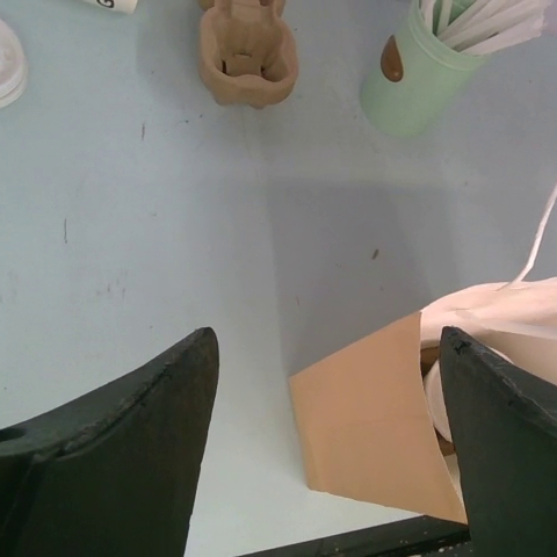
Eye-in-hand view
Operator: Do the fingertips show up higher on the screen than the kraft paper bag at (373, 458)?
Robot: Yes.
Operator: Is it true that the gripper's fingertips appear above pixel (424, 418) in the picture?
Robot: Yes.
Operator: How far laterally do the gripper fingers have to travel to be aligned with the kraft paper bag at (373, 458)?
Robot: I'd say 1.1 in to the right.
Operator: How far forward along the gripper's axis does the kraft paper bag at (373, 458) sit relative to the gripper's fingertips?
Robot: That'd be 1.7 in.
